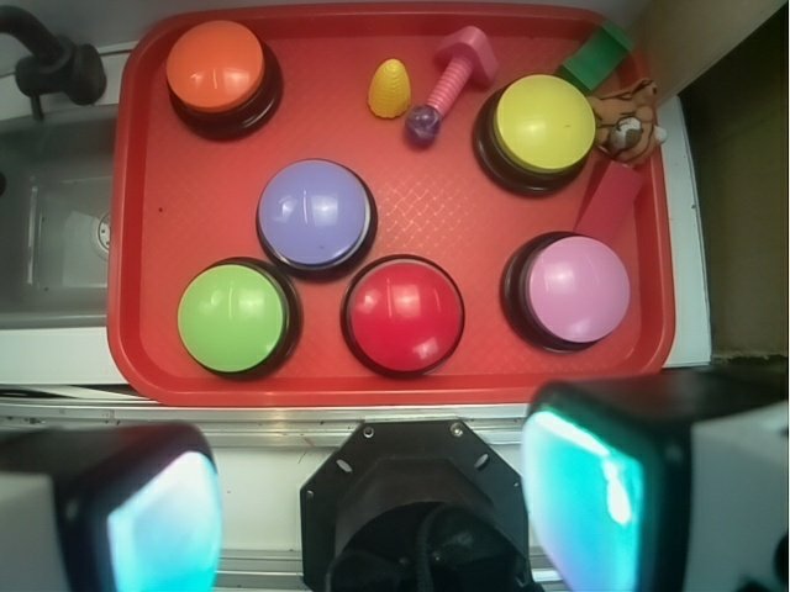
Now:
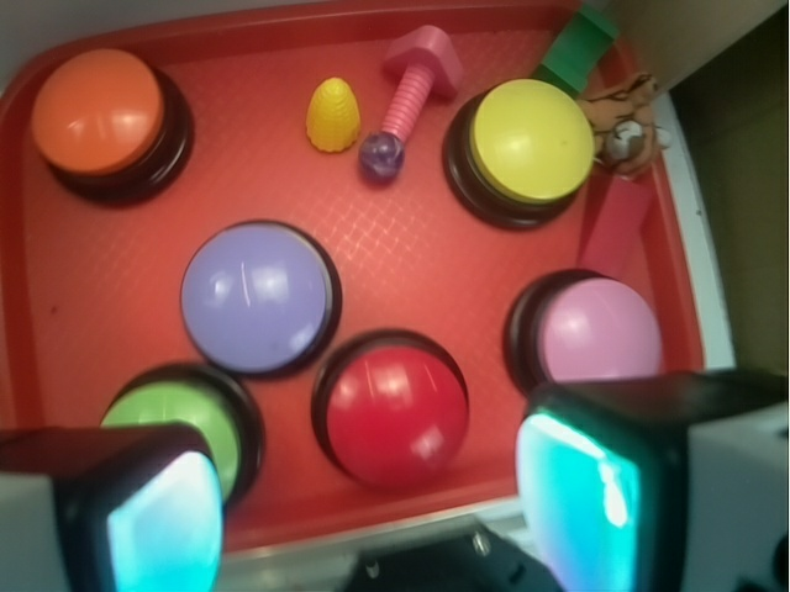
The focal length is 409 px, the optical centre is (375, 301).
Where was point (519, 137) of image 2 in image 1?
[536, 121]
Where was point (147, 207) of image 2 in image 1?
[240, 143]
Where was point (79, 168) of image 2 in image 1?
[195, 105]
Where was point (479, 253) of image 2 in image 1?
[491, 210]
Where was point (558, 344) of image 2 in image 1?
[544, 289]
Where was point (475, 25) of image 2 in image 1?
[515, 30]
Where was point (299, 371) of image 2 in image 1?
[336, 279]
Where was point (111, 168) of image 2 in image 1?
[221, 108]
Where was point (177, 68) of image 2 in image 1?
[276, 42]
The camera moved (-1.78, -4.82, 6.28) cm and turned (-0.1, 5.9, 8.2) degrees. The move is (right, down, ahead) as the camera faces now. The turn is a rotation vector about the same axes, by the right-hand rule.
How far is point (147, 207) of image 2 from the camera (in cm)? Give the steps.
Match in image 1: (240, 143)
Lens distortion: small
Without the rotation = (240, 143) rotated by (0.1, -5.9, -8.2) degrees = (169, 160)
Parallax in y = 160 - 207 = -47 px
Pixels from centre = 160 - 301 = -141 px
Depth = (focal length × move down - pixels from centre × move ahead) / parallax = (409 × (-4.82) - (-141) × 6.28) / (-47) = (-1971.38 - (-885.48)) / (-47) = -1085.9 / (-47) = 23.1 cm
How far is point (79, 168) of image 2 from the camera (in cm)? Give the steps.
Match in image 1: (195, 105)
Lens distortion: too large to triangulate
Estimated depth ≈ 19.8 cm
